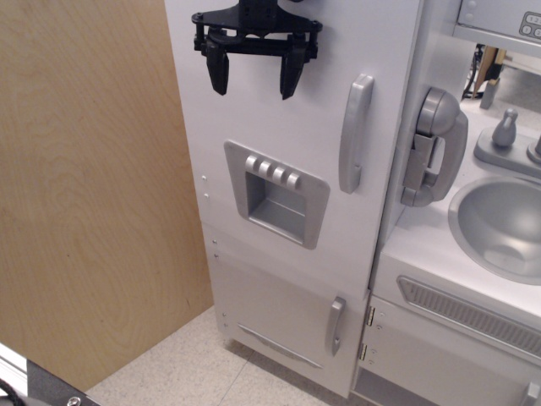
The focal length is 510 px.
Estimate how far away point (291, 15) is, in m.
0.418
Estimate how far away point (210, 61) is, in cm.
42.0
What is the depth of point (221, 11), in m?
0.415
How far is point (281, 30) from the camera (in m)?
0.403
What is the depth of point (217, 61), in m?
0.420
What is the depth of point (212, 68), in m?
0.426
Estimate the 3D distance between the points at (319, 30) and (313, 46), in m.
0.016
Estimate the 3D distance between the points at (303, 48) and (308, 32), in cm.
1.3
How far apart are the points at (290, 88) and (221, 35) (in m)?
0.072
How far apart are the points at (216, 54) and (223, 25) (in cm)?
2.4
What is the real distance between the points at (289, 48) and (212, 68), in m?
0.065
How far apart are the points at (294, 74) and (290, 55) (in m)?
0.019
